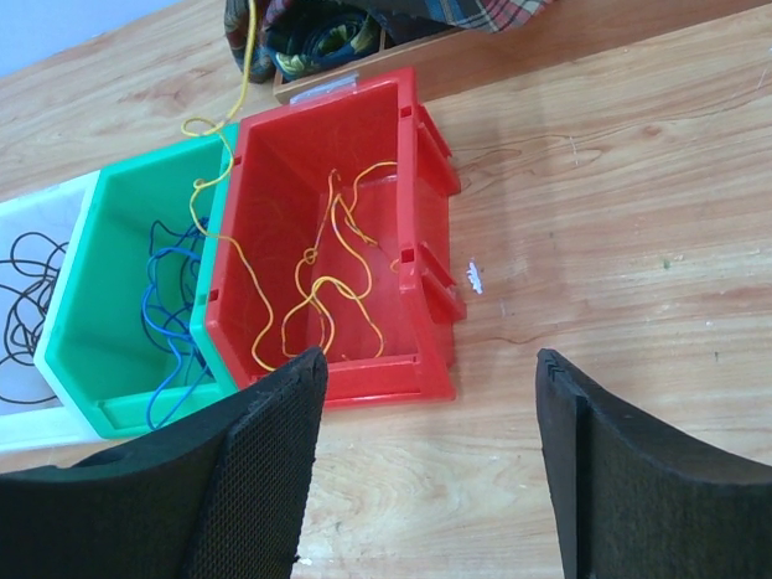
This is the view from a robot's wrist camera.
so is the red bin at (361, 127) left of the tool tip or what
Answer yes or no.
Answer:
yes
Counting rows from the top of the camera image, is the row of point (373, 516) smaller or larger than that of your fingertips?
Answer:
The row number is larger for point (373, 516).
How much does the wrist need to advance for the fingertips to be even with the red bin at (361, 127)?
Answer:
The axial distance from the jaws to the red bin at (361, 127) is 21.2 centimeters.
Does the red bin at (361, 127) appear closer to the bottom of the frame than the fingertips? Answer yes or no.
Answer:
No.
